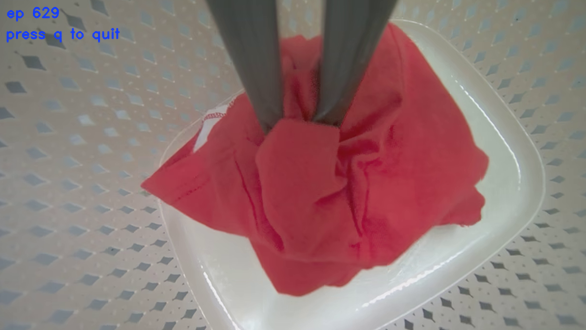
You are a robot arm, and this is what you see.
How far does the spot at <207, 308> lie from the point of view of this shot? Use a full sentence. The spot at <207, 308> is at a depth of 16.4 cm.
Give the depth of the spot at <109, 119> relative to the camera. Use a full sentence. In camera coordinates, the spot at <109, 119> has a depth of 15.0 cm.
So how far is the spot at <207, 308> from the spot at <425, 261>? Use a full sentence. Going straight from the spot at <207, 308> to the spot at <425, 261> covers 15.8 cm.
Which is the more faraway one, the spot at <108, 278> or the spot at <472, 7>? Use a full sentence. Of the spot at <108, 278> and the spot at <472, 7>, the camera is farther from the spot at <472, 7>.
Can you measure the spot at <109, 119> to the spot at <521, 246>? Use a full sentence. The straight-line distance between the spot at <109, 119> and the spot at <521, 246> is 26.8 cm.
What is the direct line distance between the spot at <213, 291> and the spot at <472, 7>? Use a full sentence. The segment joining the spot at <213, 291> and the spot at <472, 7> has a length of 26.2 cm.
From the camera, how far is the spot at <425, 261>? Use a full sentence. The z-distance from the camera to the spot at <425, 261> is 16.7 cm.
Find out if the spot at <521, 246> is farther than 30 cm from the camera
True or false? False
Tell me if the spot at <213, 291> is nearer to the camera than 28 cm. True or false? True
